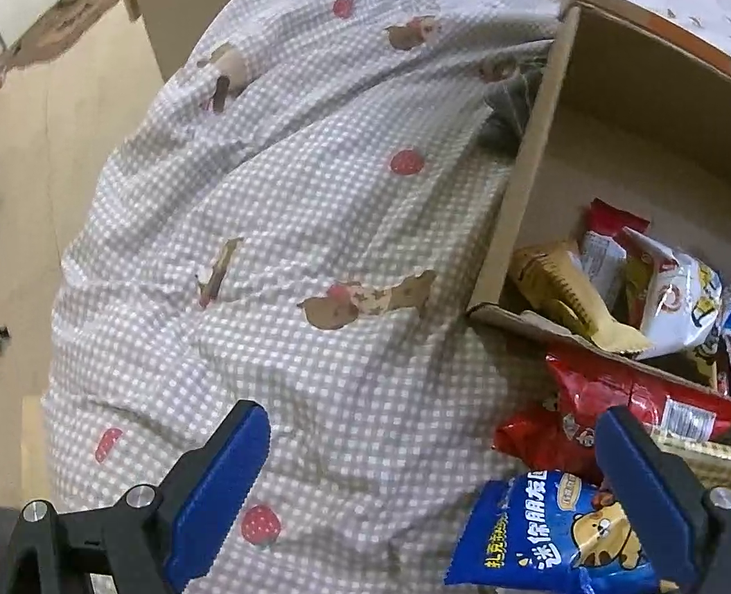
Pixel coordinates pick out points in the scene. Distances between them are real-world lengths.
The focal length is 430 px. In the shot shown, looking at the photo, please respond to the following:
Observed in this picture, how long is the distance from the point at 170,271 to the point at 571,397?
24.4cm

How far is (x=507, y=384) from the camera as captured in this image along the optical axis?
225 millimetres

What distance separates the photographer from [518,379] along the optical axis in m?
0.226

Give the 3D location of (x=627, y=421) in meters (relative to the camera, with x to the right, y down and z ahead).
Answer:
(0.063, 0.031, 0.087)

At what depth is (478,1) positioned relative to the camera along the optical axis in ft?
1.261

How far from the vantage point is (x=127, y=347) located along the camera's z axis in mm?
223

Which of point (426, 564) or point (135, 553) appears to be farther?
point (426, 564)

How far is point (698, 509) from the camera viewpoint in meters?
0.054

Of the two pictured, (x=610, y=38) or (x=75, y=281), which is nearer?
(x=610, y=38)

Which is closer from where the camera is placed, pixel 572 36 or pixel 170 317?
pixel 572 36

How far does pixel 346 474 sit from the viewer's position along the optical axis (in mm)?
203

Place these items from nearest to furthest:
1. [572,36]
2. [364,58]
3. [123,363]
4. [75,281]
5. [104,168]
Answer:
[572,36]
[123,363]
[75,281]
[104,168]
[364,58]

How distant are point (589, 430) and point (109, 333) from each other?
0.265 metres

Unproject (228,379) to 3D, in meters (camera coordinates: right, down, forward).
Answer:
(-0.077, 0.045, 0.226)

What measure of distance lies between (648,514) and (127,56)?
1774 mm

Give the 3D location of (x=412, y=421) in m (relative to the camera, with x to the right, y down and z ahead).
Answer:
(0.023, 0.064, 0.213)

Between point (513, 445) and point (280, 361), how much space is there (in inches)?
5.23

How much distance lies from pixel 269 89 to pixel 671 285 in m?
0.312

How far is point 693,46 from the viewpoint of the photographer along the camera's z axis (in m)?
0.263

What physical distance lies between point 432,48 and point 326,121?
125mm

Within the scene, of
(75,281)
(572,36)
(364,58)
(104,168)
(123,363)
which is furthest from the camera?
(364,58)

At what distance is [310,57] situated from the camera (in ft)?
1.020

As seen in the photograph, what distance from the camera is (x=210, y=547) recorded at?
0.245 feet
